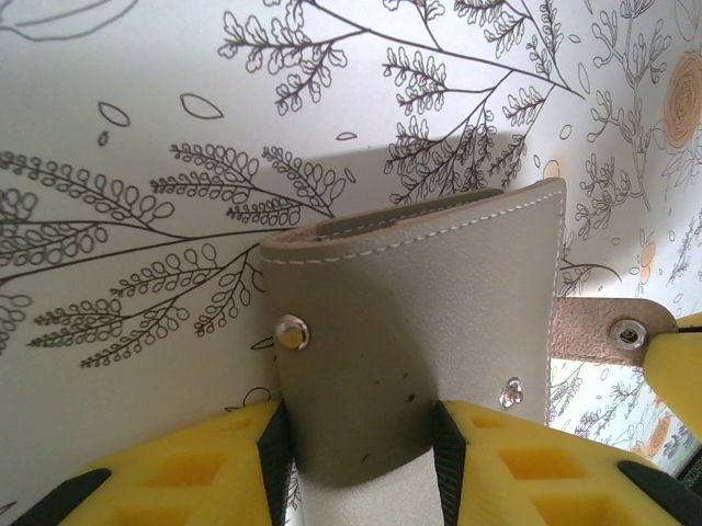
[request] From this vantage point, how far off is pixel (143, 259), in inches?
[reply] Approx. 2.8 in
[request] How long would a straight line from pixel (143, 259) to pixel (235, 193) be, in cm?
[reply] Approx. 1.9 cm
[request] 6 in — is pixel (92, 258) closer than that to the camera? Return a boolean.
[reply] True
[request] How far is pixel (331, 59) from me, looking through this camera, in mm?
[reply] Approx. 82 mm
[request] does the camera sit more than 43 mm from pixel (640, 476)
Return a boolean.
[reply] True
